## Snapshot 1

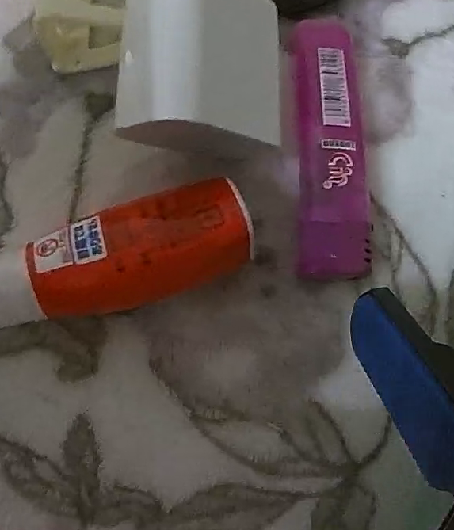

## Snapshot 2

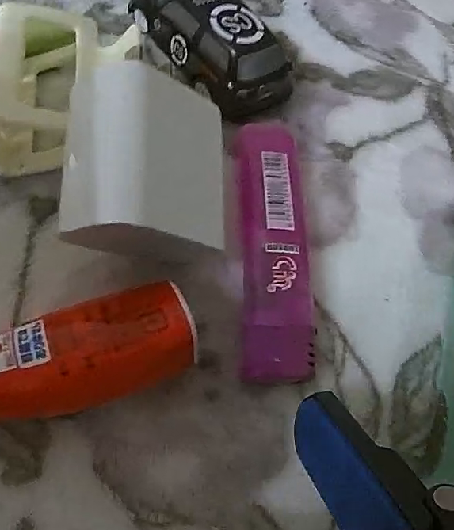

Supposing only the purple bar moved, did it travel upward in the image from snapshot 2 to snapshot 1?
yes
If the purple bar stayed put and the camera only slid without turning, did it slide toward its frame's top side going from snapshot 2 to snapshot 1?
no
